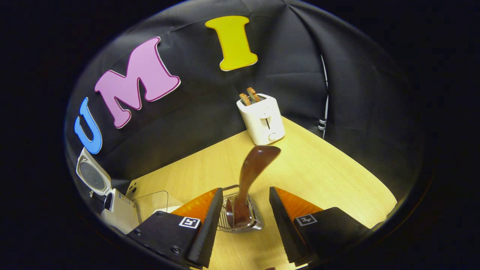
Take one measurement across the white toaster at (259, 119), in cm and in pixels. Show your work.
Physical size ≈ 11.9 cm
Endpoints: (245, 125), (280, 112)
Size in the image = √((280 - 245)² + (125 - 112)²) = 37 px
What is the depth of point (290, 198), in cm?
10.5
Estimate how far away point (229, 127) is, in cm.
54.8
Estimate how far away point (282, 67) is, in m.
0.403
